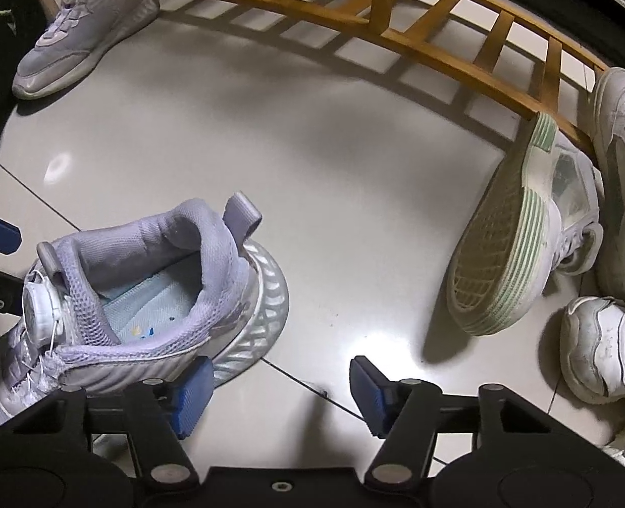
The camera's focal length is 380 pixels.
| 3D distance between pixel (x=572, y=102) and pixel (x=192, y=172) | 28.2 centimeters |
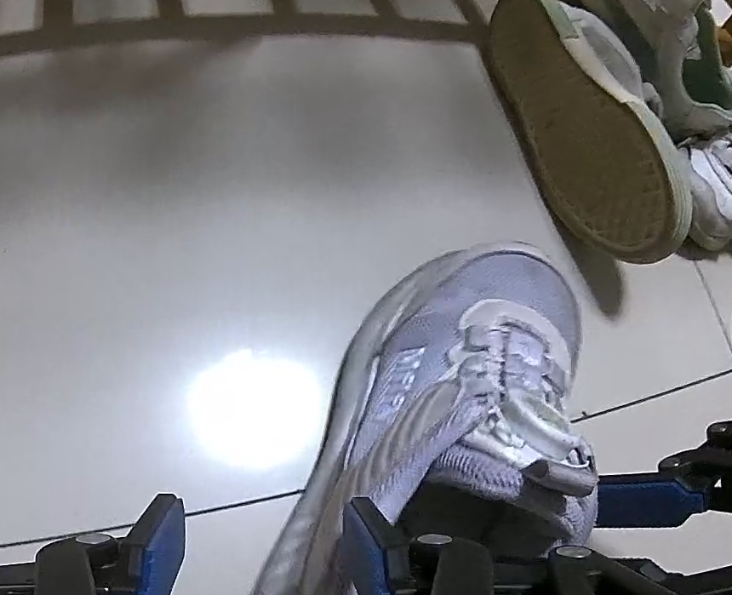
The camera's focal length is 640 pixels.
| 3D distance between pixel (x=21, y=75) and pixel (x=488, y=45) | 28.7 centimeters |
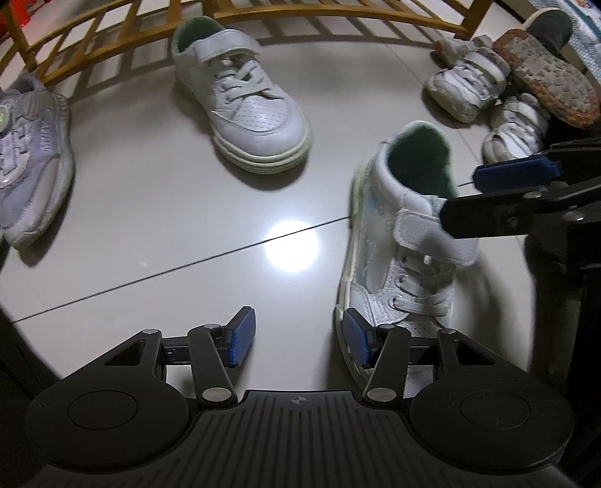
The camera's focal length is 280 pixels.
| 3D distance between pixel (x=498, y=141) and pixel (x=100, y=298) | 39.8 centimeters |
